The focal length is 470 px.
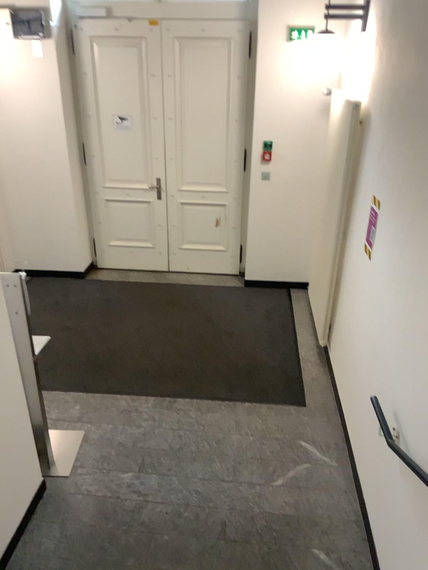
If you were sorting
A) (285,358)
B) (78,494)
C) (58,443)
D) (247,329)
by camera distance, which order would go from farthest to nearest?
(247,329) > (285,358) > (58,443) > (78,494)

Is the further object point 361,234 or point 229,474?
point 361,234

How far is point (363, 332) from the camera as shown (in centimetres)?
302

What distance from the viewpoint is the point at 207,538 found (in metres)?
2.65

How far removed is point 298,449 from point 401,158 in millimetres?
2011

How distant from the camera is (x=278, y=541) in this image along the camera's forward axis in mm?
2639

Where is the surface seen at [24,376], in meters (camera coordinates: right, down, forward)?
(-0.97, 0.50, 2.43)

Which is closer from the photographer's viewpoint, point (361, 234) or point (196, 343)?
point (361, 234)

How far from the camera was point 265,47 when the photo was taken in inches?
179

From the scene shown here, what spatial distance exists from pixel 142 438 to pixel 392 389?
5.91ft

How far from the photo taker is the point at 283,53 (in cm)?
445

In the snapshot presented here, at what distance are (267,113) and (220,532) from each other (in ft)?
12.1

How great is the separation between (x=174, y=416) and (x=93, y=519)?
3.18 ft

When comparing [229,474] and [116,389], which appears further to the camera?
[116,389]

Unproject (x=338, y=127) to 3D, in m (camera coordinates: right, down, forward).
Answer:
(1.04, -1.26, 3.92)

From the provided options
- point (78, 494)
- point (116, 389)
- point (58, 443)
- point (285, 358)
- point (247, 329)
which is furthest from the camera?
point (247, 329)

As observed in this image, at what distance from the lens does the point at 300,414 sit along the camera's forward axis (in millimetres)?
3586

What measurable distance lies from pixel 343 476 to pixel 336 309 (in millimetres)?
1360

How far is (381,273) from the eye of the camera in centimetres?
266

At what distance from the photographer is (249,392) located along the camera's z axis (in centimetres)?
381

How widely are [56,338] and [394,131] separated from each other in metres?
3.39

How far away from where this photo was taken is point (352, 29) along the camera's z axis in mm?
3395

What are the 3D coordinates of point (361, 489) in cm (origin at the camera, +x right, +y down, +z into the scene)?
(89, 127, 284)
